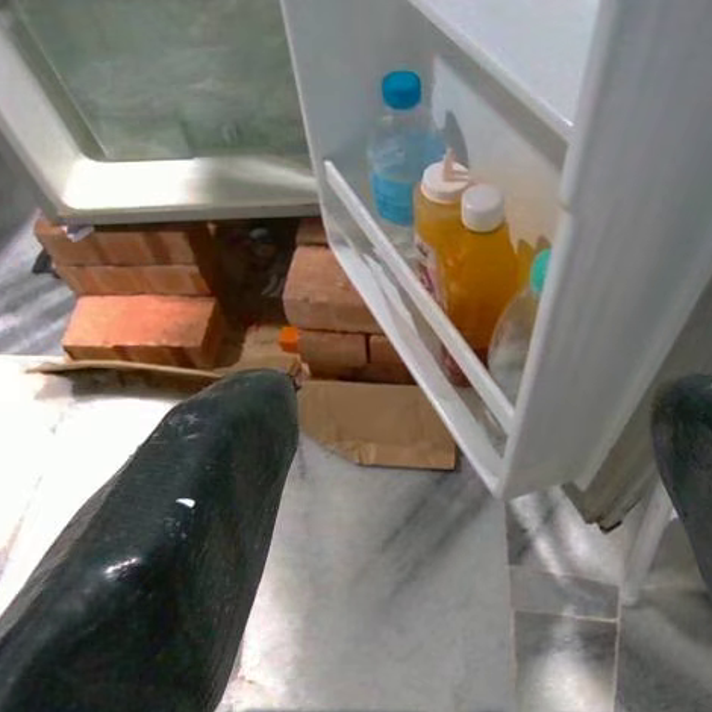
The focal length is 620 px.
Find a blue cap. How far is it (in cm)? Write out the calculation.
Location: (402, 84)
Endpoints: (401, 70), (401, 109)
Size in the image = 109 − 70 = 39 px
Real size ≈ 2.8 cm
Depth = focal length × real size ÷ size in the image = 620 × 2.8 ÷ 39 = 44.5 cm
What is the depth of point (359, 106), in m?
0.503
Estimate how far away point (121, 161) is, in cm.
81.4
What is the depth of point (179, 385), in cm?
90.3
